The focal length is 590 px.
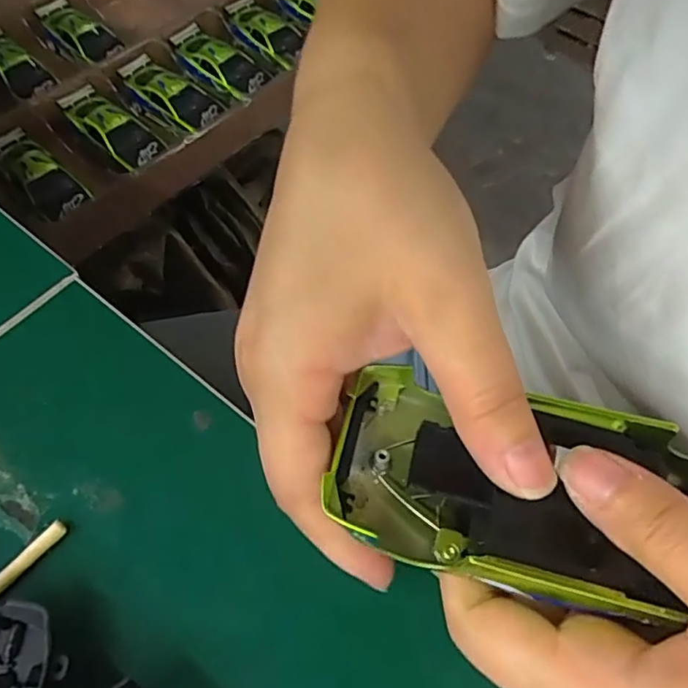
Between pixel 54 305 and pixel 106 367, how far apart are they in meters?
0.037

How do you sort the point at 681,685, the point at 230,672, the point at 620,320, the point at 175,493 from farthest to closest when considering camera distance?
the point at 620,320 > the point at 175,493 > the point at 230,672 > the point at 681,685

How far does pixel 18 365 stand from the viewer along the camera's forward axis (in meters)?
0.224

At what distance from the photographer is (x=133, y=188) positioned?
0.536 metres

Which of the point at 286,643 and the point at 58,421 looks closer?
the point at 286,643

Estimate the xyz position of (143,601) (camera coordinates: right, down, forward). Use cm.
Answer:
(-6.5, 8.3, 18.8)

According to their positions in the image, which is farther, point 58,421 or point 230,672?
point 58,421

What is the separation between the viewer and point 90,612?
185 millimetres

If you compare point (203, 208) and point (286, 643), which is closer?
point (286, 643)

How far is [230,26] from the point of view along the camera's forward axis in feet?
2.165

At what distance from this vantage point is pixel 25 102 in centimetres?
55.0

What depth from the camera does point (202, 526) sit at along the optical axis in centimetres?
20.0

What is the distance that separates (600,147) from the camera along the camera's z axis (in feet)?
0.721

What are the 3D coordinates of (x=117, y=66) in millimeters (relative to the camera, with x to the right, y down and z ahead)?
(-237, -291, 600)

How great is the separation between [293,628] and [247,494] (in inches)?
1.79

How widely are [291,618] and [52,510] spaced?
89 mm

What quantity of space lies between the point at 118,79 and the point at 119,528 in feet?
1.802

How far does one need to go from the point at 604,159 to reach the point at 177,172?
44.1 cm

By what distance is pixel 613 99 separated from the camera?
21.2 cm

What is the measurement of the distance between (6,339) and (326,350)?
15.0 cm

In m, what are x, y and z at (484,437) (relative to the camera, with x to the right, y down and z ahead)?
(0.036, 0.024, 0.153)

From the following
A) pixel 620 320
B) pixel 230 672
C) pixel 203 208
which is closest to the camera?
pixel 230 672

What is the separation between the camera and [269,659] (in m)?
0.182
